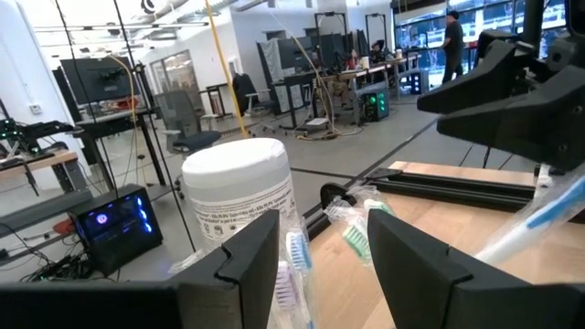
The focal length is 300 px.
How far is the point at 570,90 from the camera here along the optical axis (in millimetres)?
164

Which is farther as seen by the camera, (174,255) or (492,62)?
(174,255)

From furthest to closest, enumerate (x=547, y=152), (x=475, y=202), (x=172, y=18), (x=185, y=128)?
(x=172, y=18) → (x=185, y=128) → (x=475, y=202) → (x=547, y=152)

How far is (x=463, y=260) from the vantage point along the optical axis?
0.07 metres

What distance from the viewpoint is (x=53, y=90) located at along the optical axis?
3.66 m

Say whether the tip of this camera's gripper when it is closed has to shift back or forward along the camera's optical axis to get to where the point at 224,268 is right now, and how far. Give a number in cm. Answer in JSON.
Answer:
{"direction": "back", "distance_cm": 4.6}

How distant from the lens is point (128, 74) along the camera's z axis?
2584 millimetres

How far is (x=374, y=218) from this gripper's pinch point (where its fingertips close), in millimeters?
19

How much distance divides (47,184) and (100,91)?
0.83 m

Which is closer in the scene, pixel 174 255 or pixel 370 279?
pixel 370 279

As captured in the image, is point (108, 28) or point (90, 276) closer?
point (90, 276)

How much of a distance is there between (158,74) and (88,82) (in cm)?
341.5

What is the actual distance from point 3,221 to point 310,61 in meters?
3.81

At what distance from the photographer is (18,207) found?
6.584 ft

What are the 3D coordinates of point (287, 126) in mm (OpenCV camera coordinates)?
(-125, -679, 4944)

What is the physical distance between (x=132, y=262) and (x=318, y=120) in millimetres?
3307

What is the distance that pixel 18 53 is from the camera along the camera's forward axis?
341.0 cm

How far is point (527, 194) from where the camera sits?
0.49m

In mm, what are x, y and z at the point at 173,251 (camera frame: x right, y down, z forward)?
(-891, 618, 2156)

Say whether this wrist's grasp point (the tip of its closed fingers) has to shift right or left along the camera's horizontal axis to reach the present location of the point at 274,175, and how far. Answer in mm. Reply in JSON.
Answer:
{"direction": "left", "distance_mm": 29}

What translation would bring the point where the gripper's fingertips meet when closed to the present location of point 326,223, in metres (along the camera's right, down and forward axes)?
(0.047, 0.082, 0.422)

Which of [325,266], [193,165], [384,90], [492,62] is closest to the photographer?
[492,62]

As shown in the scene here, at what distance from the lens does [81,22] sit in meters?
4.48

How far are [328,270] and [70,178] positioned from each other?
7.796ft

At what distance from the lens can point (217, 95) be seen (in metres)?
5.54

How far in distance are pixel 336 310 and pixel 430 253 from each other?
32.0cm

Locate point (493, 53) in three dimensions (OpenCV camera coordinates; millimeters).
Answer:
(152, -87, 225)
